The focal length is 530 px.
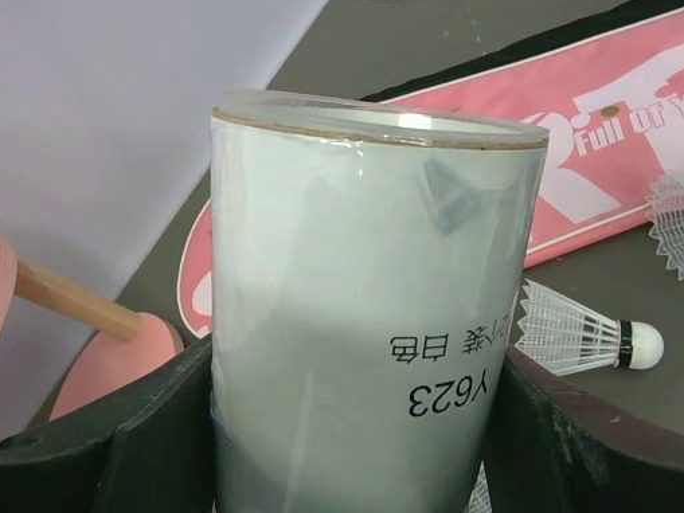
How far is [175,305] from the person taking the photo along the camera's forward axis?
0.559 m

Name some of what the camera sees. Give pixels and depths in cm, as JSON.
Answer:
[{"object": "pink bag", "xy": [610, 102], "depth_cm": 36.4}, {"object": "long white tube", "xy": [368, 290], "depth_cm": 7.9}]

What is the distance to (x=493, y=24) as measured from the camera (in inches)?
19.63

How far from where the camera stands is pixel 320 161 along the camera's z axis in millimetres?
73

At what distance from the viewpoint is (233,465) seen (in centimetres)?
10.3

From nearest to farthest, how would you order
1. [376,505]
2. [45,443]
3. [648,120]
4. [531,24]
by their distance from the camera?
[45,443] < [376,505] < [648,120] < [531,24]

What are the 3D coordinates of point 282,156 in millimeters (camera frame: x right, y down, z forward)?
(-8, -14, 74)

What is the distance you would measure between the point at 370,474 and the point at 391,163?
2.16 inches

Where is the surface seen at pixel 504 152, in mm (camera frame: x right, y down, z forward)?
(24, -15, 76)

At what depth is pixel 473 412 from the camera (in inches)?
3.88

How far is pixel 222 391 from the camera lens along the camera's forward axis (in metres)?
0.102

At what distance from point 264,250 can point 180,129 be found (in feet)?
2.067

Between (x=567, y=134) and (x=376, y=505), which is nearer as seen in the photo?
(x=376, y=505)

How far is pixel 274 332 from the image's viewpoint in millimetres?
85

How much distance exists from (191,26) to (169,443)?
631 mm

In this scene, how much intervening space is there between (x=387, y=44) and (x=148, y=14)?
271 millimetres

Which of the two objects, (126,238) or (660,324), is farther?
(126,238)

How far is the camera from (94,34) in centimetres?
56.9
